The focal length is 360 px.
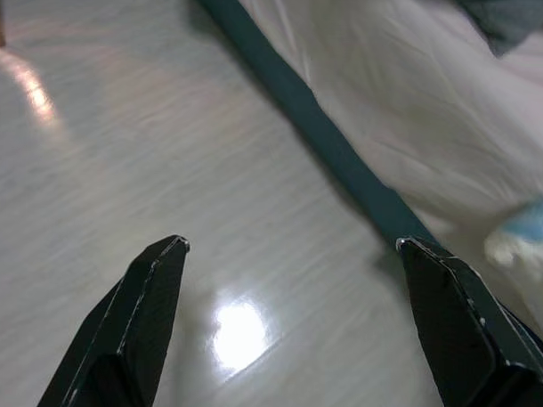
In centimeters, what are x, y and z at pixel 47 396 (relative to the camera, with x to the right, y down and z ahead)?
(-3.8, 3.3, 6.2)

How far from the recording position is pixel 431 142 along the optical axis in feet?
1.67

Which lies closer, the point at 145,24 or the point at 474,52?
the point at 474,52

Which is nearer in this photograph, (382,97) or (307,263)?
(382,97)

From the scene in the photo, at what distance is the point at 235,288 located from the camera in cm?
72.3

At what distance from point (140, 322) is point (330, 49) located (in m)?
0.60

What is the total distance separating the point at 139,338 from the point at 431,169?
52.6cm

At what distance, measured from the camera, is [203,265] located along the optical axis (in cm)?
74.0

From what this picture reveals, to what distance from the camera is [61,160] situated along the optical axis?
32.45 inches

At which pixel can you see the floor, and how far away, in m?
(117,168), 0.821 m

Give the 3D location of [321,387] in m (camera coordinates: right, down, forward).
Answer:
(0.093, 0.339, 0.664)

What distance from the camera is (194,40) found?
957 millimetres

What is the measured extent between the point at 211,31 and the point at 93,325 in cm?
103.7

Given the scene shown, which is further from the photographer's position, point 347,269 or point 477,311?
point 347,269

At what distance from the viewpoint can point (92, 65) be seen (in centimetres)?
90.1

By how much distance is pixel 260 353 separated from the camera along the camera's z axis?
2.211ft

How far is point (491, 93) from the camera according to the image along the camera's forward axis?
0.44m

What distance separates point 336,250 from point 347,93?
33.9cm
